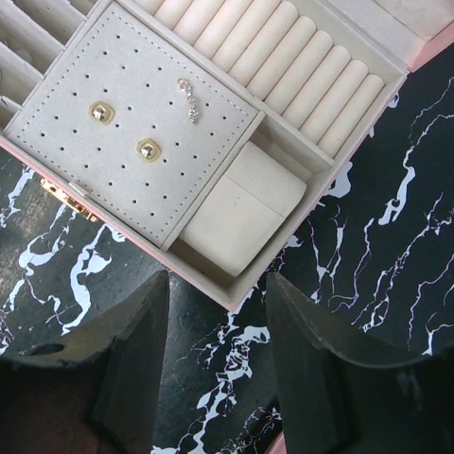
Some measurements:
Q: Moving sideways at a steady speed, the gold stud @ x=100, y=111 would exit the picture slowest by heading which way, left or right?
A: right
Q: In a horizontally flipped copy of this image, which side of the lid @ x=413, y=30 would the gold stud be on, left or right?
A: right
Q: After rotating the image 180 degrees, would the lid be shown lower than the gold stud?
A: yes
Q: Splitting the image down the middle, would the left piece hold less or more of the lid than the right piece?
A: less
